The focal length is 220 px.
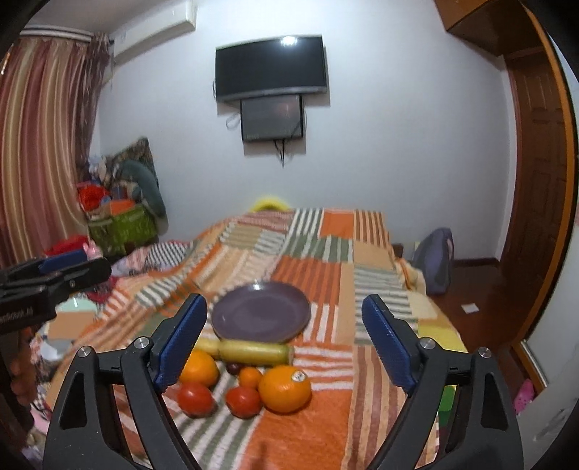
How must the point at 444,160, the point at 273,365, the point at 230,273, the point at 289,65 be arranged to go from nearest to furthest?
the point at 273,365, the point at 230,273, the point at 289,65, the point at 444,160

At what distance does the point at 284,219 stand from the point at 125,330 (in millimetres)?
604

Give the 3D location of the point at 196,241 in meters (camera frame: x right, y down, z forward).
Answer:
(-0.324, 0.007, 0.799)

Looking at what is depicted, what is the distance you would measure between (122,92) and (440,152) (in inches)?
104.51

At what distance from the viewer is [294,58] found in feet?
3.506

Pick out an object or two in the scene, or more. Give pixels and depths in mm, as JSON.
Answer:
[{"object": "long yellow stalk", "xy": [253, 351], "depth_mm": 301}, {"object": "mounted TV", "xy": [269, 68], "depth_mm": 1112}, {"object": "empty purple plate", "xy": [261, 312], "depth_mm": 431}, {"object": "bed", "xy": [325, 253], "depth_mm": 631}]

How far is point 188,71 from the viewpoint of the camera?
120.3cm

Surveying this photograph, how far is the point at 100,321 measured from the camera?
358 mm

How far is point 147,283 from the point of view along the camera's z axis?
1.631 ft

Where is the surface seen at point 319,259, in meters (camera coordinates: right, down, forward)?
(0.099, 0.054, 0.607)

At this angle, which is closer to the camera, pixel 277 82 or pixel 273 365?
pixel 273 365

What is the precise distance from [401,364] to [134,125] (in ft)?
6.889

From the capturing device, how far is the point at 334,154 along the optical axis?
1.349 m

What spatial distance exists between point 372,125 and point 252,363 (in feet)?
4.814

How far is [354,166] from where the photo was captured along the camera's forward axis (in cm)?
136.3

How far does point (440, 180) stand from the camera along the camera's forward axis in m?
1.295

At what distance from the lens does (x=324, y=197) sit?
1469 mm
